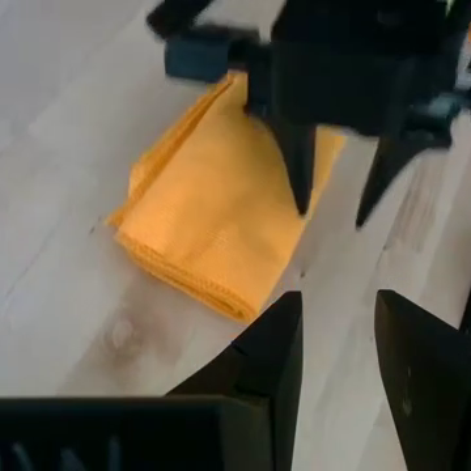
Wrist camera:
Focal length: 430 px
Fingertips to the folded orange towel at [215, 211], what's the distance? 6.0 inches
